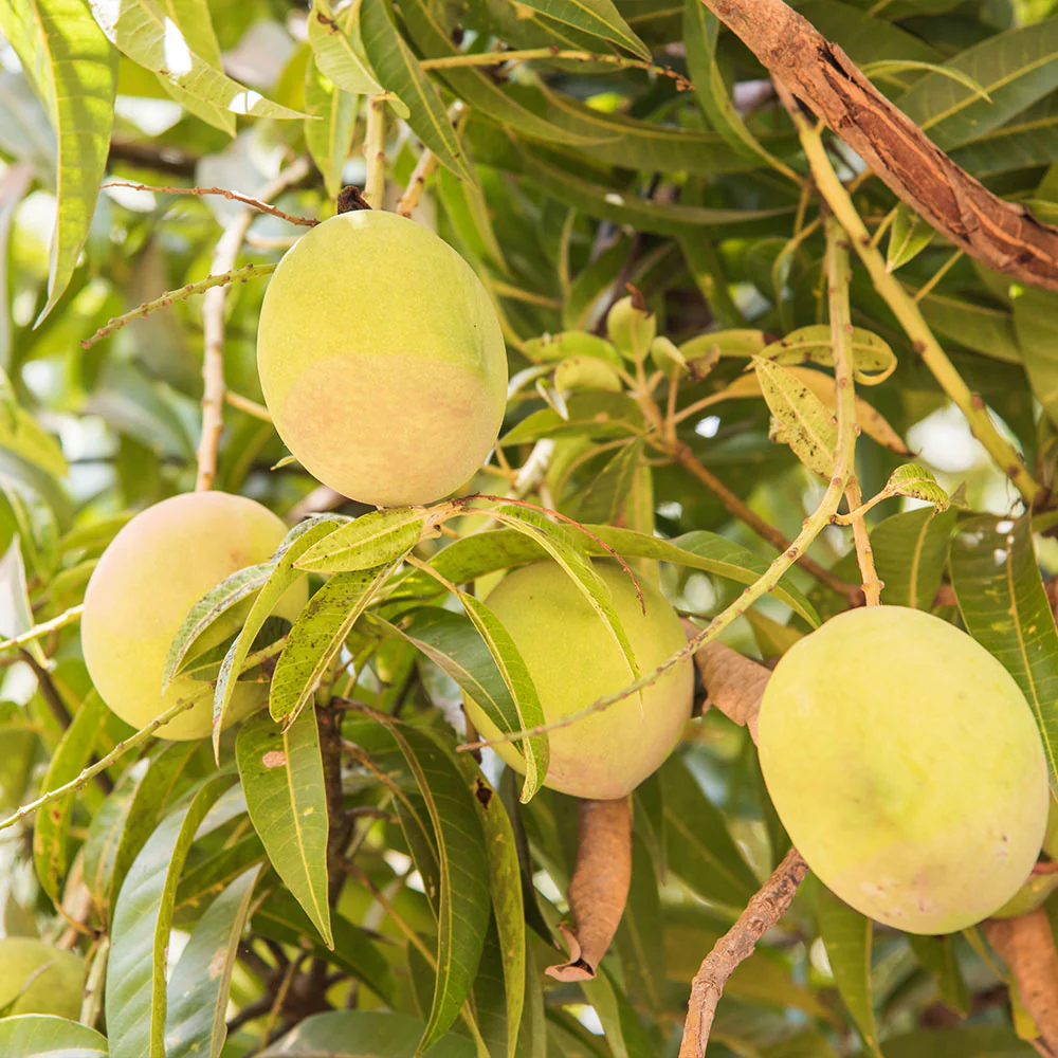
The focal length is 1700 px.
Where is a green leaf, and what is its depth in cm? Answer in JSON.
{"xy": [290, 805], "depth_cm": 59.6}
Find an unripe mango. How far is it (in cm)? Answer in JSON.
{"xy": [905, 768], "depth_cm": 50.5}
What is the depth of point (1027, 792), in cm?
51.4
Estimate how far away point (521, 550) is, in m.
0.64
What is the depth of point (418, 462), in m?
0.55
